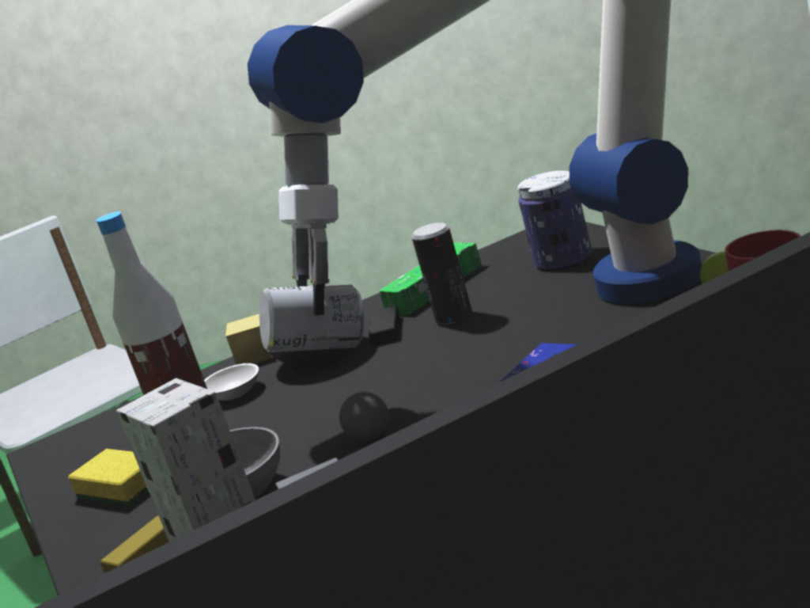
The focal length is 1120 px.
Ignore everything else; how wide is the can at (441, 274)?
Approx. 0.05 m.
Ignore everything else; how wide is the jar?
Approx. 0.09 m.
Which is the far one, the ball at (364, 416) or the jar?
The jar.
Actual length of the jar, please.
Approx. 0.14 m.
